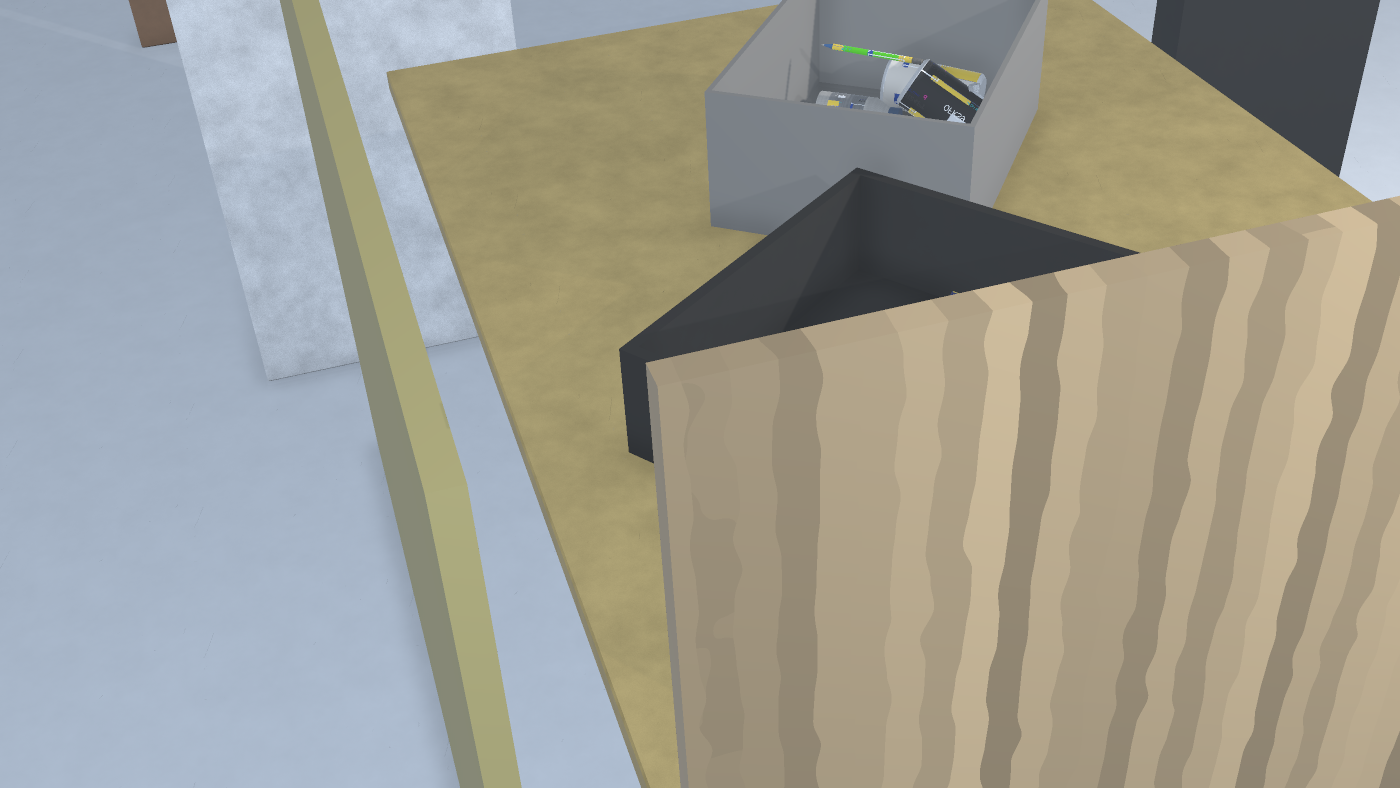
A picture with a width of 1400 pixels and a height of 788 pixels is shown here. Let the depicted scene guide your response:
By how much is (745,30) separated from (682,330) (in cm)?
92.0

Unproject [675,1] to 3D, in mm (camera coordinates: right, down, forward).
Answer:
(-64, -1022, 3966)

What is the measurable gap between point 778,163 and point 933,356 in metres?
0.975

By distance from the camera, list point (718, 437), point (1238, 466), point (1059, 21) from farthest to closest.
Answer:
point (1059, 21)
point (1238, 466)
point (718, 437)

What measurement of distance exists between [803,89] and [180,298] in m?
1.475

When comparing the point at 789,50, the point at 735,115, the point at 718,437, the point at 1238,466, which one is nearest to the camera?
the point at 718,437

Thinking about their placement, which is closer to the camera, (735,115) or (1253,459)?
(1253,459)

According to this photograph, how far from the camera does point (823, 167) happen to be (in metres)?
1.670

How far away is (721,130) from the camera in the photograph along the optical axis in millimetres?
1690

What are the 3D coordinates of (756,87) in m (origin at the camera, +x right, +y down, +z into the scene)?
(0.067, -0.365, 1.814)

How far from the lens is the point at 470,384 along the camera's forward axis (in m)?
2.649

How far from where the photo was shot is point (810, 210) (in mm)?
1553

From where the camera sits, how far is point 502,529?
92.20 inches

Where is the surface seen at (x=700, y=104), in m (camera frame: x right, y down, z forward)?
(0.001, -0.385, 2.026)

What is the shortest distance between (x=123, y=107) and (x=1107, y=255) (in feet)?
9.253

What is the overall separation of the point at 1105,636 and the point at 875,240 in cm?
79.4

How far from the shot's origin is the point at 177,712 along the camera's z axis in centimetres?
207.3

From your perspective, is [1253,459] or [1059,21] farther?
[1059,21]

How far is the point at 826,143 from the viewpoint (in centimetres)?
165.1

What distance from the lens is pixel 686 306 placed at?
4.664 feet

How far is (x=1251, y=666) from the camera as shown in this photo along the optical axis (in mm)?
977

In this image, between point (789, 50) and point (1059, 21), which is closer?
point (789, 50)

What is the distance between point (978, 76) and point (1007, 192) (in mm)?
185
